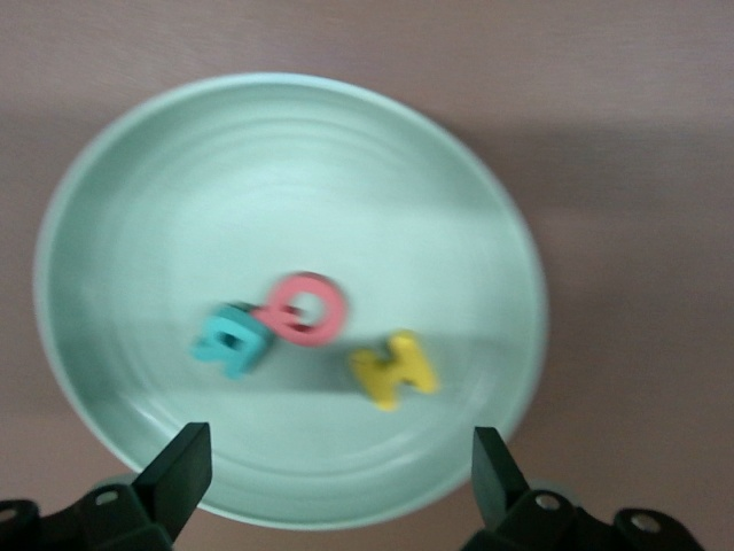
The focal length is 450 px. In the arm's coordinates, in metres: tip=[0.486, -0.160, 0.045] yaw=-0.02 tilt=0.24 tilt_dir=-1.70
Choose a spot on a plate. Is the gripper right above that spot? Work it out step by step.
Plate: pixel (287, 173)
Spot straight below the gripper: (351, 380)
Gap right in the image: about -0.023 m
Gap up in the image: about 0.096 m
Image right, in the arm's axes = (cos(yaw), sin(yaw)) = (cos(-0.02), sin(-0.02)) = (1.000, -0.020)
Image up, in the arm's axes = (-sin(yaw), cos(yaw)) = (0.020, 1.000)
Move = gap right * image right + gap up * image up = -0.023 * (1.000, -0.020) + 0.096 * (0.020, 1.000) = (-0.021, 0.096) m
Target = tip + move = (0.486, -0.160) + (-0.021, 0.096) = (0.465, -0.064) m
Distance to move = sqrt((-0.021)^2 + 0.096^2) = 0.098 m
Lined up (within 0.02 m)? 0.098 >= 0.02, so no
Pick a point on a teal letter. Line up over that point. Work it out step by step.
Teal letter: pixel (233, 340)
Spot straight below the gripper: (351, 380)
Gap right in the image: about -0.051 m
Gap up in the image: about 0.026 m
Image right, in the arm's axes = (cos(yaw), sin(yaw)) = (cos(-0.02), sin(-0.02)) = (1.000, -0.020)
Image up, in the arm's axes = (-sin(yaw), cos(yaw)) = (0.020, 1.000)
Move = gap right * image right + gap up * image up = -0.051 * (1.000, -0.020) + 0.026 * (0.020, 1.000) = (-0.050, 0.027) m
Target = tip + move = (0.486, -0.160) + (-0.050, 0.027) = (0.436, -0.133) m
Distance to move = sqrt((-0.050)^2 + 0.027^2) = 0.057 m
Lined up to begin with (within 0.02 m)? 0.057 >= 0.02, so no
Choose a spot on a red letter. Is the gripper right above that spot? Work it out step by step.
Red letter: pixel (304, 311)
Spot straight below the gripper: (351, 380)
Gap right in the image: about -0.020 m
Gap up in the image: about 0.036 m
Image right, in the arm's axes = (cos(yaw), sin(yaw)) = (cos(-0.02), sin(-0.02)) = (1.000, -0.020)
Image up, in the arm's axes = (-sin(yaw), cos(yaw)) = (0.020, 1.000)
Move = gap right * image right + gap up * image up = -0.020 * (1.000, -0.020) + 0.036 * (0.020, 1.000) = (-0.019, 0.036) m
Target = tip + move = (0.486, -0.160) + (-0.019, 0.036) = (0.467, -0.124) m
Distance to move = sqrt((-0.019)^2 + 0.036^2) = 0.041 m
Lined up (within 0.02 m)? 0.041 >= 0.02, so no
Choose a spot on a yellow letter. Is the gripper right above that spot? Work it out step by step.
Yellow letter: pixel (395, 370)
Spot straight below the gripper: (351, 380)
Gap right in the image: about 0.020 m
Gap up in the image: about 0.010 m
Image right, in the arm's axes = (cos(yaw), sin(yaw)) = (cos(-0.02), sin(-0.02)) = (1.000, -0.020)
Image up, in the arm's axes = (-sin(yaw), cos(yaw)) = (0.020, 1.000)
Move = gap right * image right + gap up * image up = 0.020 * (1.000, -0.020) + 0.010 * (0.020, 1.000) = (0.020, 0.010) m
Target = tip + move = (0.486, -0.160) + (0.020, 0.010) = (0.506, -0.150) m
Distance to move = sqrt(0.020^2 + 0.010^2) = 0.022 m
Lined up (within 0.02 m)? 0.022 >= 0.02, so no
